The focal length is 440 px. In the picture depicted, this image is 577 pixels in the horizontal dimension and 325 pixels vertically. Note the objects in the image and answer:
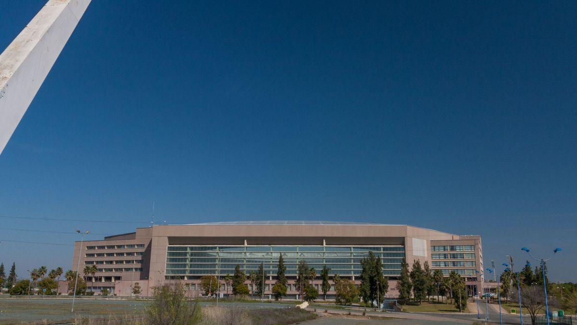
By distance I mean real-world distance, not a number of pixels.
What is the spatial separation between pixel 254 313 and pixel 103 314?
12.7 metres

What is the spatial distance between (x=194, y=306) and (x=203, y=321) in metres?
1.93

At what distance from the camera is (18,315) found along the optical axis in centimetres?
3569

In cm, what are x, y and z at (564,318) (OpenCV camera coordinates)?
(3007, 1691, 4809)

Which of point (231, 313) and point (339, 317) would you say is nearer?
point (231, 313)

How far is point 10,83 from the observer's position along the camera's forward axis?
9.66 feet

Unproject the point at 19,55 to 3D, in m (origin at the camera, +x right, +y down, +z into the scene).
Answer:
(-1.93, -0.77, 3.17)

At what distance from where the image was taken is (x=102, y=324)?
19203 mm

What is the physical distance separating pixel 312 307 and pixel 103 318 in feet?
163

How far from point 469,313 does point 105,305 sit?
5638cm

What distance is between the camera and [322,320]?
4897 cm

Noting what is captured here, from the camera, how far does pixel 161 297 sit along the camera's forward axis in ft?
55.2

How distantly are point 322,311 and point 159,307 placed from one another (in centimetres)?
4884

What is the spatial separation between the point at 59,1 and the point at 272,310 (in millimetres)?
45107

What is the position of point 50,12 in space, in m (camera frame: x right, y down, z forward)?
(-2.02, -1.27, 3.74)

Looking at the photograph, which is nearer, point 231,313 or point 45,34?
point 45,34

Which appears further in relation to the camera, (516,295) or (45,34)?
(516,295)

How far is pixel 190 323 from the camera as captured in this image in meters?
17.2

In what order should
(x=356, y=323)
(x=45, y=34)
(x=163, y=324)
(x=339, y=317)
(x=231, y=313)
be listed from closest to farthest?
(x=45, y=34) → (x=163, y=324) → (x=231, y=313) → (x=356, y=323) → (x=339, y=317)

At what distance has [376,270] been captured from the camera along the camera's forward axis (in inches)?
3137

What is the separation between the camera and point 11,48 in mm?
3219

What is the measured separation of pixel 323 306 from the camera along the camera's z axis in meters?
73.3

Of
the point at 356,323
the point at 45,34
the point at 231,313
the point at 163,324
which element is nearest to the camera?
the point at 45,34
